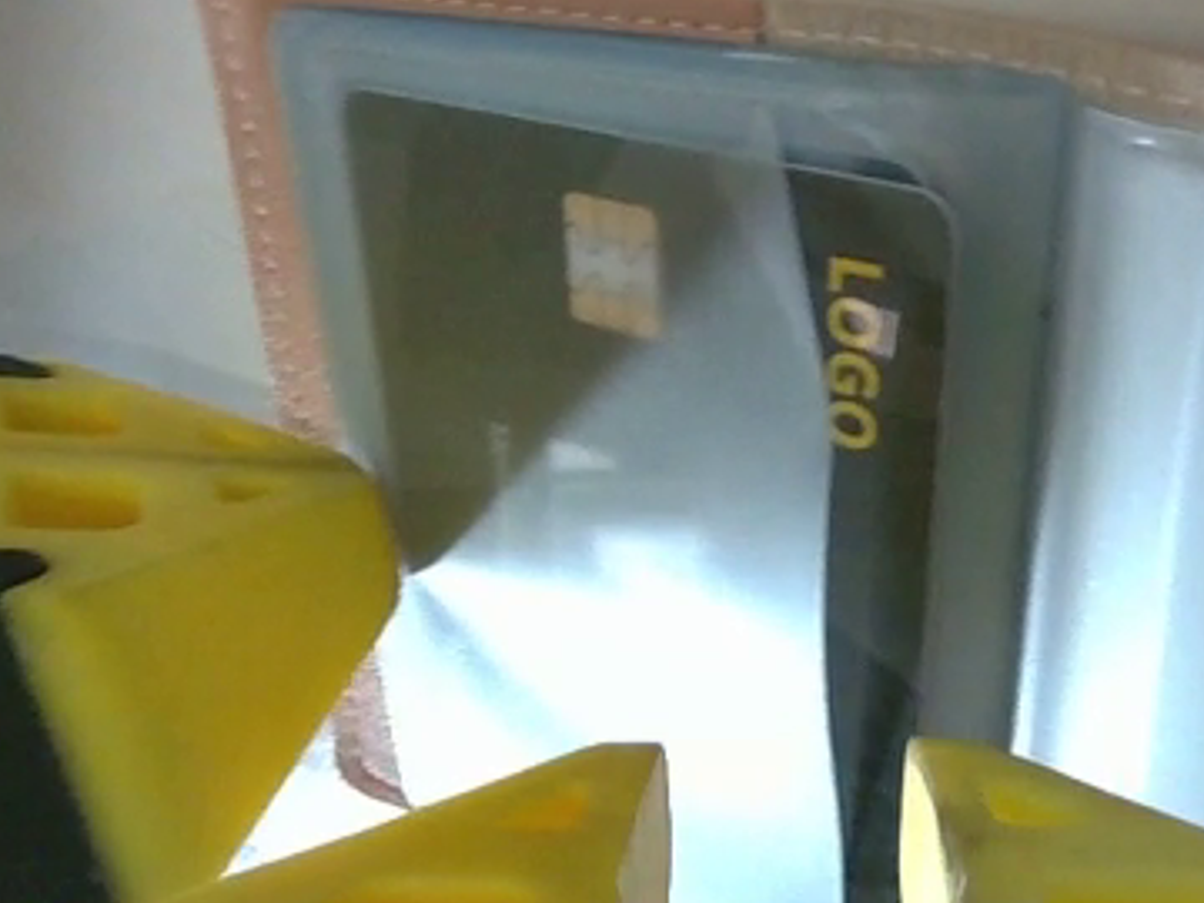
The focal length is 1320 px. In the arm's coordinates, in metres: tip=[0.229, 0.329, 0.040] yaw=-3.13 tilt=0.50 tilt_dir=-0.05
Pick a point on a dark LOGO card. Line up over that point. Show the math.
Dark LOGO card: at (861, 540)
Where the gripper would land: (873, 693)
Error right in the picture ≈ -0.002 m
Error up in the picture ≈ 0.014 m
Picture right, in the arm's axes = (cos(yaw), sin(yaw)) = (cos(-3.13), sin(-3.13)) = (-1.000, -0.012)
Picture up, in the arm's axes = (-sin(yaw), cos(yaw)) = (0.012, -1.000)
Move = error right * picture right + error up * picture up = -0.002 * (-1.000, -0.012) + 0.014 * (0.012, -1.000) = (0.002, -0.014) m
New position = tip + move = (0.229, 0.329) + (0.002, -0.014) = (0.231, 0.315) m
Length of the move = sqrt(0.002^2 + (-0.014)^2) = 0.014 m
Already lined up (within 0.02 m)? 0.014 < 0.02, so yes
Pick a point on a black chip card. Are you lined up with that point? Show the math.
Black chip card: at (510, 339)
Where the gripper would land: (873, 693)
Error right in the picture ≈ -0.035 m
Error up in the picture ≈ 0.023 m
Picture right, in the arm's axes = (cos(yaw), sin(yaw)) = (cos(-3.13), sin(-3.13)) = (-1.000, -0.012)
Picture up, in the arm's axes = (-sin(yaw), cos(yaw)) = (0.012, -1.000)
Move = error right * picture right + error up * picture up = -0.035 * (-1.000, -0.012) + 0.023 * (0.012, -1.000) = (0.035, -0.023) m
New position = tip + move = (0.229, 0.329) + (0.035, -0.023) = (0.264, 0.306) m
Length of the move = sqrt(0.035^2 + (-0.023)^2) = 0.042 m
Lined up (within 0.02 m)? 0.042 >= 0.02, so no
